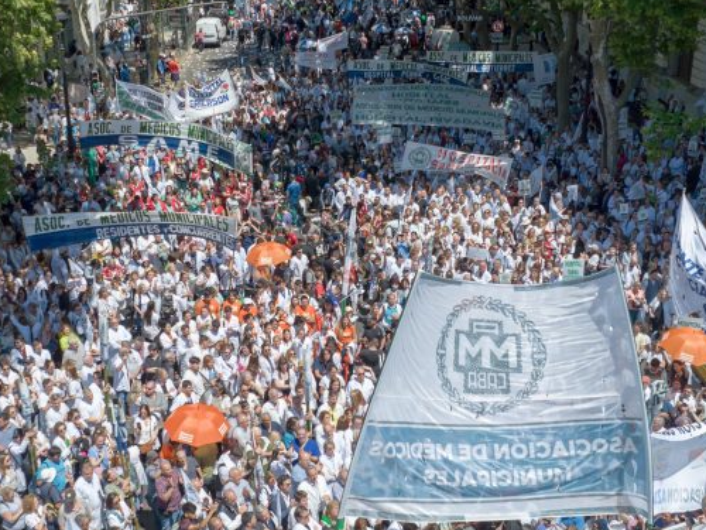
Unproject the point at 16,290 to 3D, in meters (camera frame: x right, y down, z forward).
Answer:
(-5.69, 0.43, 17.18)

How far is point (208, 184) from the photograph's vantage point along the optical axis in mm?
22458

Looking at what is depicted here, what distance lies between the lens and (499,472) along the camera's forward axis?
8.00m

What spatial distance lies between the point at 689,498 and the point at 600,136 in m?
17.9

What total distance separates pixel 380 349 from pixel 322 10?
1422 inches

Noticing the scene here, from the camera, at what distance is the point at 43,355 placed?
14.6 meters

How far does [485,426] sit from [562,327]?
0.97 m

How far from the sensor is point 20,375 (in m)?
14.1

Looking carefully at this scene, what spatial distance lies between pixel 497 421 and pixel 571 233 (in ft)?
38.3

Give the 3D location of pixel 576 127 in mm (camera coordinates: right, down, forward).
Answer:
(6173, -3782, 28307)

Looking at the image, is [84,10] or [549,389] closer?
[549,389]

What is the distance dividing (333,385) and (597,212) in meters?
9.78

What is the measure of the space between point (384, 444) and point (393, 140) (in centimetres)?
1854

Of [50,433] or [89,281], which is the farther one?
[89,281]

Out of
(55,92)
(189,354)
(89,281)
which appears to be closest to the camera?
(189,354)

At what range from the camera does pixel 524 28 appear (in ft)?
129

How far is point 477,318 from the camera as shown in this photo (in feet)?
25.7

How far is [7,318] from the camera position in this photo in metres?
16.4

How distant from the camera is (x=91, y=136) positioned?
2000cm

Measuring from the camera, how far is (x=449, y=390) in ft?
25.9

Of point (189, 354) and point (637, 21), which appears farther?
point (637, 21)

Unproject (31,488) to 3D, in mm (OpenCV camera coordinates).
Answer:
(-3986, 2768, 12665)

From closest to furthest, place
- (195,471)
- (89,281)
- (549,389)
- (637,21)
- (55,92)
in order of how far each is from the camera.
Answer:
(549,389), (195,471), (89,281), (637,21), (55,92)
